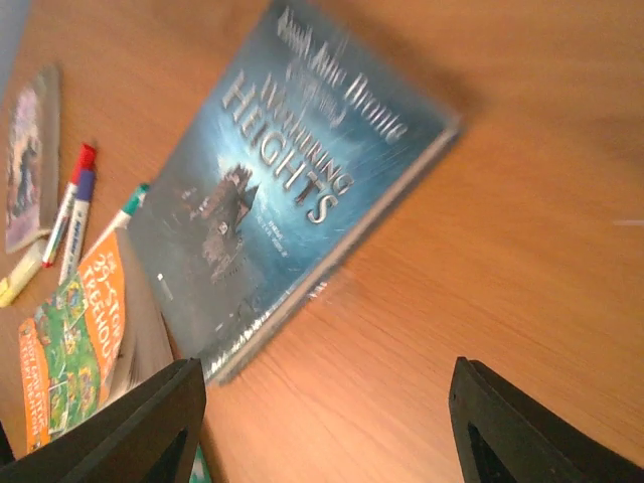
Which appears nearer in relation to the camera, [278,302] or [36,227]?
[278,302]

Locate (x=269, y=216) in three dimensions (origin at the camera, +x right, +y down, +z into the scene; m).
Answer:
(-0.031, -0.014, 0.226)

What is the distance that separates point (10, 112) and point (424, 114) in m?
0.578

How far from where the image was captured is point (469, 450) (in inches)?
3.23

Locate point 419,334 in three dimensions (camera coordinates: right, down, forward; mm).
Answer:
(47, 46, 194)

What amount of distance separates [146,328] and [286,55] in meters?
0.211

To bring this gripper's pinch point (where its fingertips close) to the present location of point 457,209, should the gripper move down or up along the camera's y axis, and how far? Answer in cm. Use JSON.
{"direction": "up", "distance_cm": 4.9}

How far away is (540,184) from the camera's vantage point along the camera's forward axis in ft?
0.557

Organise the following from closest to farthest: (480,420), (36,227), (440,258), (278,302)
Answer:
1. (480,420)
2. (440,258)
3. (278,302)
4. (36,227)

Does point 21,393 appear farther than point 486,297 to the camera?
Yes

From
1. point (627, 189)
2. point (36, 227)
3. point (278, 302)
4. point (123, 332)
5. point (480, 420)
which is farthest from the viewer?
point (36, 227)

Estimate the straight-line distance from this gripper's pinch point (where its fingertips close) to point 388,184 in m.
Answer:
0.113

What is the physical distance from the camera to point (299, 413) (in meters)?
0.229

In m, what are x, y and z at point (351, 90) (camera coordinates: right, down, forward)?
(0.015, -0.077, 0.201)

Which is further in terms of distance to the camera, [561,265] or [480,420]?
[561,265]

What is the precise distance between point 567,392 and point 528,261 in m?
0.055

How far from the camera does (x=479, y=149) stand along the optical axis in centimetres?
18.5

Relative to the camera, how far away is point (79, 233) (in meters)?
0.379

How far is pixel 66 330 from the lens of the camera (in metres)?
0.342

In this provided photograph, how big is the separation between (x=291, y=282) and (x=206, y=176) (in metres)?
0.098

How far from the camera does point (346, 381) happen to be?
0.702ft

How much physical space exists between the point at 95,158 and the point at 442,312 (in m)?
0.363

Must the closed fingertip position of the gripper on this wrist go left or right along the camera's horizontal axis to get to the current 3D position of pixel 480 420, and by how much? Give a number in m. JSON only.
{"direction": "right", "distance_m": 0.030}

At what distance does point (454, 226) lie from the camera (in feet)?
0.619

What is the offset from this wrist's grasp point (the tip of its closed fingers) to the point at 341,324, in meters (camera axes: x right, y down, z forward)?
(0.009, 0.012, 0.123)

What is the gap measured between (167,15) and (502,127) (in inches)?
11.91

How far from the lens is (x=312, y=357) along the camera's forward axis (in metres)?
0.227
